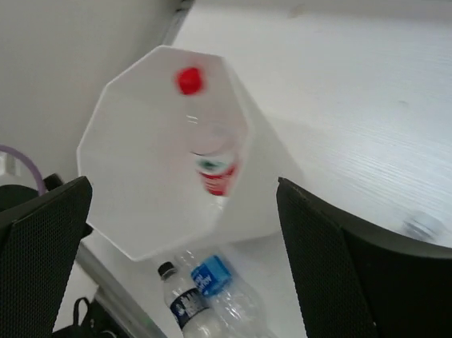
> What's the range from the camera to the bottle at [198, 321]?
~50.1 cm
> What's the left-right separation from the fingertips to the bottle at [198, 321]?
right 1.0 cm
